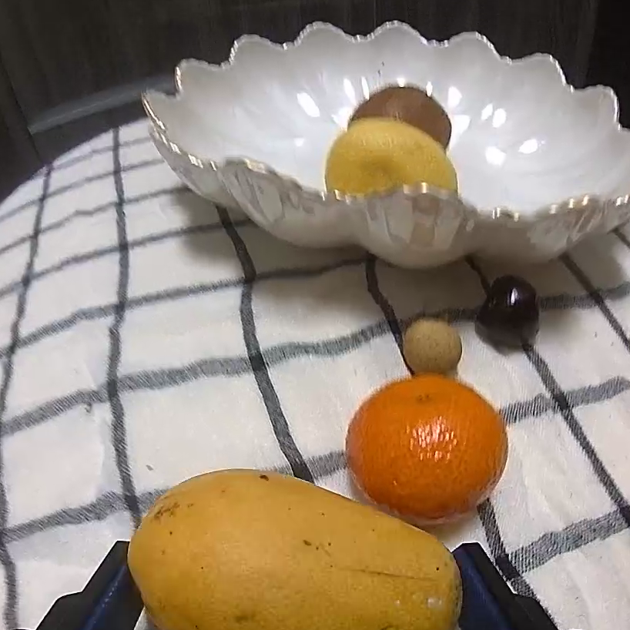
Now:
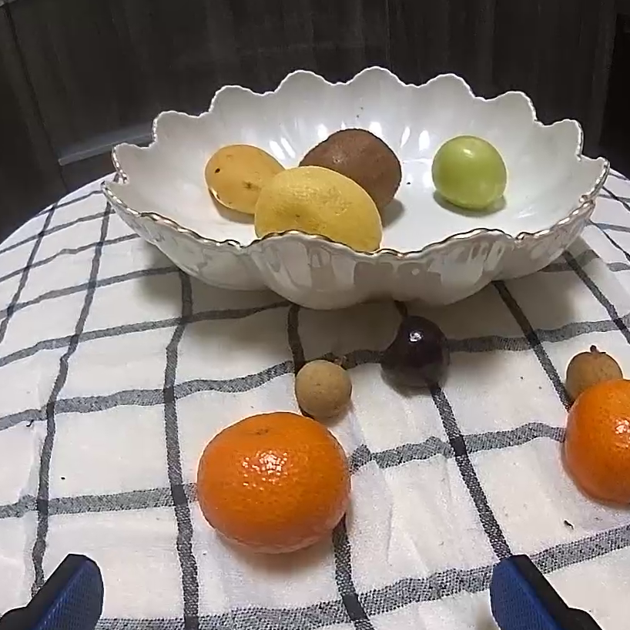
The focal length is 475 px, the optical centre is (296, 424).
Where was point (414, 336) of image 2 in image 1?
[513, 295]
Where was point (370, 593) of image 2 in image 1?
[518, 551]
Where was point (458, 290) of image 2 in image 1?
[550, 250]
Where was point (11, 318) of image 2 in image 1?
[30, 289]
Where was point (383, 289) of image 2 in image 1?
[480, 247]
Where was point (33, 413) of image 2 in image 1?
[89, 395]
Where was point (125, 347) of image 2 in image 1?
[185, 313]
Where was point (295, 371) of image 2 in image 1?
[395, 331]
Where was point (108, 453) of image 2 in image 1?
[202, 432]
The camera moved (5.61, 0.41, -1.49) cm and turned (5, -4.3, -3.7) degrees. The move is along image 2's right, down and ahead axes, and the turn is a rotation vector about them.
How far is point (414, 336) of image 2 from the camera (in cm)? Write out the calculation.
Same point in image 1: (513, 295)
Lens distortion: too large to triangulate
Depth by eye ≈ 18.2 cm
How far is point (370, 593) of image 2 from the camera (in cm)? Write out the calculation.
Same point in image 1: (518, 551)
Lens distortion: too large to triangulate
Depth by eye ≈ 14.3 cm
